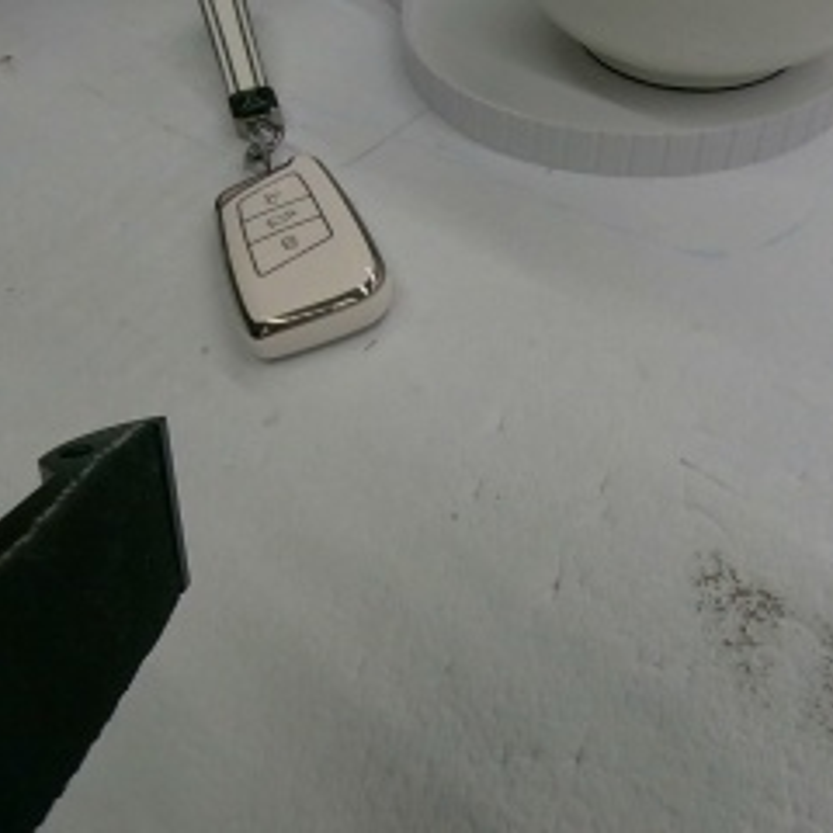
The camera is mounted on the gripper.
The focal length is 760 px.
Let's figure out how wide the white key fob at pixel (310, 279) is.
around 4 centimeters

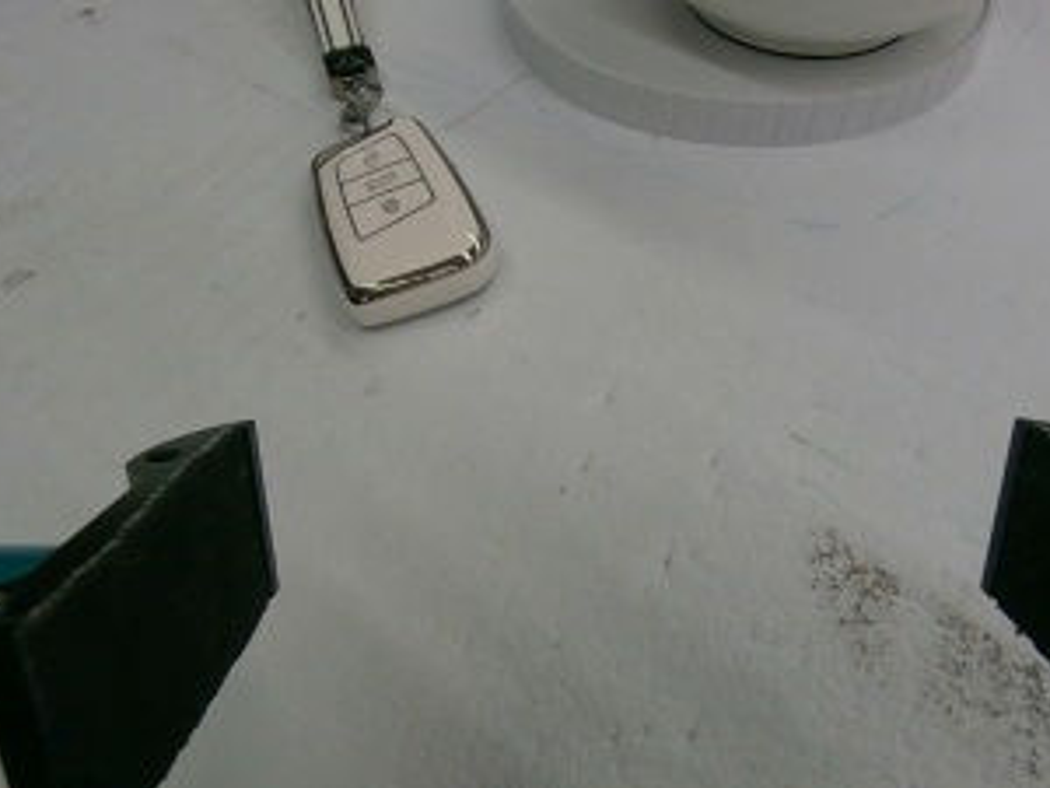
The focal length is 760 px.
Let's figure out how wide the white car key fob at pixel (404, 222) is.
around 4 centimeters

